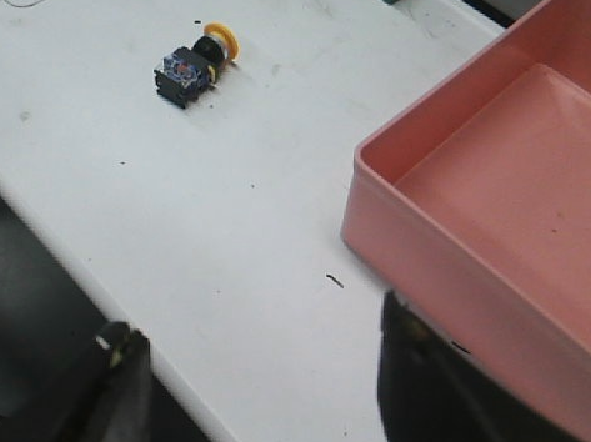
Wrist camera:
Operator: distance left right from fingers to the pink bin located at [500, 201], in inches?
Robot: Right: 7.8 in.
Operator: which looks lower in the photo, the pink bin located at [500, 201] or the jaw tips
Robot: The jaw tips.
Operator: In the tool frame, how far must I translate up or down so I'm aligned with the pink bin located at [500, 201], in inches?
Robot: Down: 4.3 in.
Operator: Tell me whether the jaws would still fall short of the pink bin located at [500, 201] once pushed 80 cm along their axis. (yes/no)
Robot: No.
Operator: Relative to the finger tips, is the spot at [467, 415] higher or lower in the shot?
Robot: Lower.
